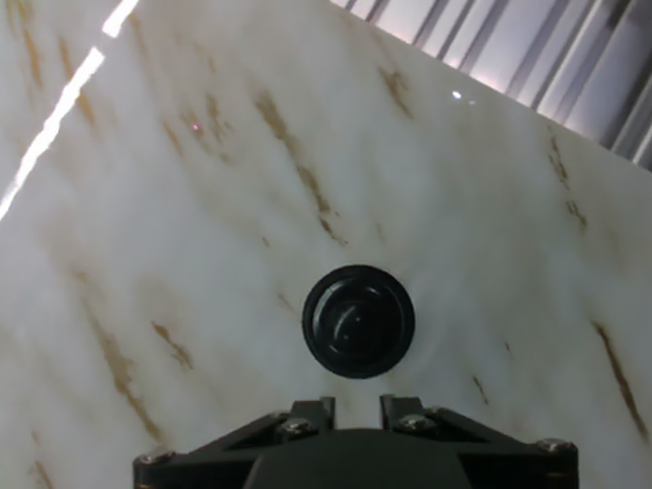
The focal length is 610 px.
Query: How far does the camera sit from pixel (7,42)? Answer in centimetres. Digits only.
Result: 49.1
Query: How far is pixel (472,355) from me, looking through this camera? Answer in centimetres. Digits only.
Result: 45.0
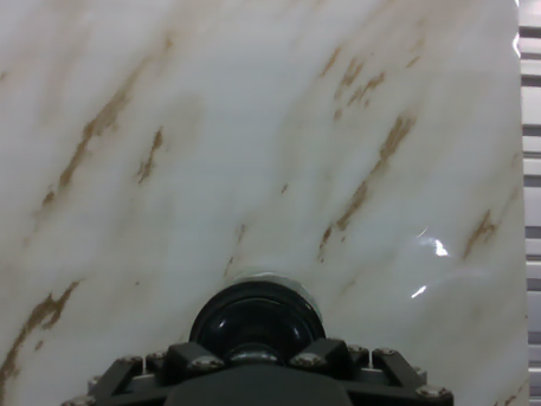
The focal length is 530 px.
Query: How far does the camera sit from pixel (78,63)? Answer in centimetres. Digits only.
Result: 37.8
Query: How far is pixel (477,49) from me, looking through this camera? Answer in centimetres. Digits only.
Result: 39.5
